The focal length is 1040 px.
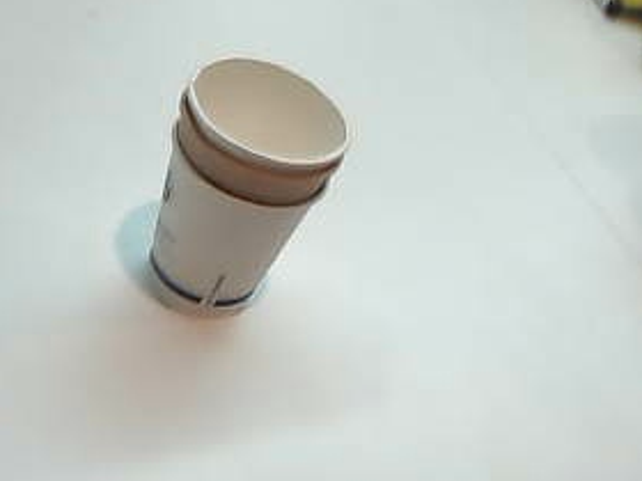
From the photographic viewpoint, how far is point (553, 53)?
0.844 m

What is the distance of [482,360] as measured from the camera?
1.802ft

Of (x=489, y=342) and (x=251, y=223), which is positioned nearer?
(x=251, y=223)

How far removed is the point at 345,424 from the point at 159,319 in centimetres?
9.9

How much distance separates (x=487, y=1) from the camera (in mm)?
868

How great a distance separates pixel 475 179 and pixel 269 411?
0.261 meters

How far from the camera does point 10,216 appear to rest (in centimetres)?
50.0

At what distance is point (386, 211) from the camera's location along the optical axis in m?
0.611

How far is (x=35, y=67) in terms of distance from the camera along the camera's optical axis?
58.5cm

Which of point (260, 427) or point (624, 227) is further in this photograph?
point (624, 227)

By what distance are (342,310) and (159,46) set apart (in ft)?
0.717

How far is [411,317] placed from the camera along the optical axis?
55.4 centimetres

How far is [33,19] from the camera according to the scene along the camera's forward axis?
616 mm

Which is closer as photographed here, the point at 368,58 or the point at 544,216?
the point at 544,216

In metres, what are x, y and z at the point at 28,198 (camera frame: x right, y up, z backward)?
(-0.142, 0.021, -0.512)

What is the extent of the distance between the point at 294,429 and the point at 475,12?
0.482m

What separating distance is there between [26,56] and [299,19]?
0.211 meters

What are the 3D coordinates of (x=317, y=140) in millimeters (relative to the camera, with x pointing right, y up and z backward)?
(-1, 44, -454)

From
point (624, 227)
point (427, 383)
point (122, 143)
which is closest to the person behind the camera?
point (427, 383)

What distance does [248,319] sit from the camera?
0.509 m

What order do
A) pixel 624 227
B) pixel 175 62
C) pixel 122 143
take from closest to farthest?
pixel 122 143, pixel 175 62, pixel 624 227

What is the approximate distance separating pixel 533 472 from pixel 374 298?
0.398ft

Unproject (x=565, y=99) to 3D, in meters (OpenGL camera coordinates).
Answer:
(0.189, 0.109, -0.795)
